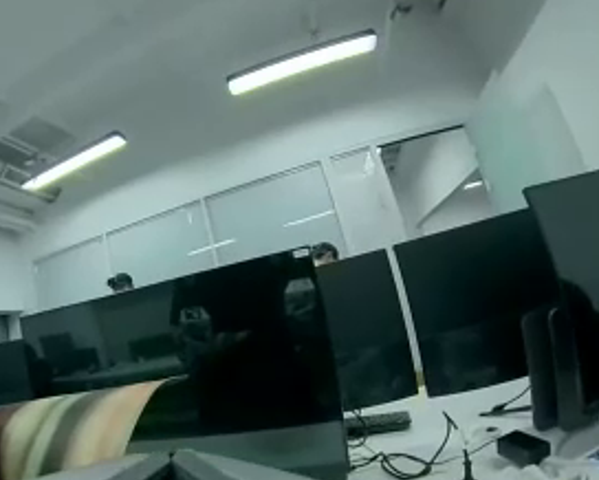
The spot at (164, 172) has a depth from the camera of 3244 millimetres.
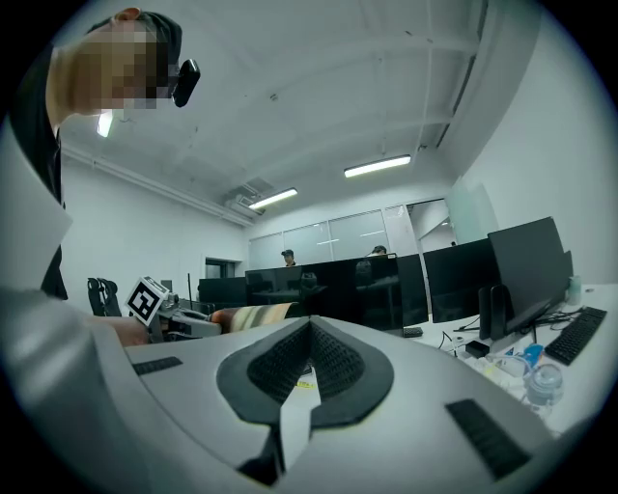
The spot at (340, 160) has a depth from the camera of 3023 millimetres.
